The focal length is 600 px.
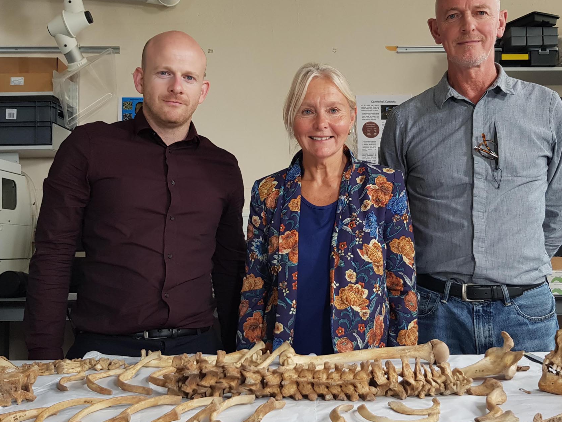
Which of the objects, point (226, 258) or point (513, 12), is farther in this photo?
point (513, 12)

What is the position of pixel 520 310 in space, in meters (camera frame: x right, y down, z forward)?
(0.74, 0.31, 1.82)

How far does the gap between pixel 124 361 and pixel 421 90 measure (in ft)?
9.94

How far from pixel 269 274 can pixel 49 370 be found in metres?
0.72

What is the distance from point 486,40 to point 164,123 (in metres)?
1.11

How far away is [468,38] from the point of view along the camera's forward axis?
1.90 metres

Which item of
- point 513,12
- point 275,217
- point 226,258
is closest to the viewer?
point 275,217

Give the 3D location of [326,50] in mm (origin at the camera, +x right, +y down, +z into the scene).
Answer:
(307, -1066, 3986)

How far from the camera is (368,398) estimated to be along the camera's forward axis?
3.55 feet

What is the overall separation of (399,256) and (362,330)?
9.9 inches

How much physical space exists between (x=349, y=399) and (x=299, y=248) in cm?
74

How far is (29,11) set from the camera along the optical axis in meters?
4.09

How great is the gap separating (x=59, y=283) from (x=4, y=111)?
2.15 metres

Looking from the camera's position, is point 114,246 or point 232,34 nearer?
point 114,246

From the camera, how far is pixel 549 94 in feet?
6.51

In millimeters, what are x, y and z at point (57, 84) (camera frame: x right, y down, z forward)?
(-1420, -806, 3895)

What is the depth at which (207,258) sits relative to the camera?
2075 millimetres

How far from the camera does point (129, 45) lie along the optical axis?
4.05m

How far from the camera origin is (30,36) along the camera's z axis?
4085 mm

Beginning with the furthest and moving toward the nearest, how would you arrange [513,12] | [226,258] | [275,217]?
[513,12] → [226,258] → [275,217]

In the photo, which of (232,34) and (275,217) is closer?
(275,217)

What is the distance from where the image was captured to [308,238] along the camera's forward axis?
1.80 meters

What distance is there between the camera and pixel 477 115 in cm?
195
